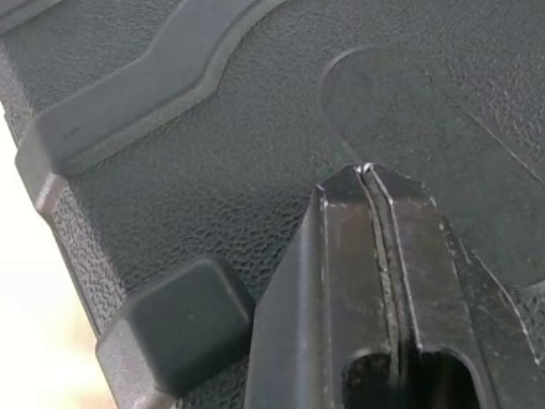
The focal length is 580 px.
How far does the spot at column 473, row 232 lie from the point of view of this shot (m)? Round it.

0.10 metres

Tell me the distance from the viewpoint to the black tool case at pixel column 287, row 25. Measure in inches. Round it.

5 inches

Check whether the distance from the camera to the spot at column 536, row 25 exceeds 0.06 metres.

yes

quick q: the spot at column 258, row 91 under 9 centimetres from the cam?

no

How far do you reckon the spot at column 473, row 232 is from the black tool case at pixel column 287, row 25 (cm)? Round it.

6 centimetres

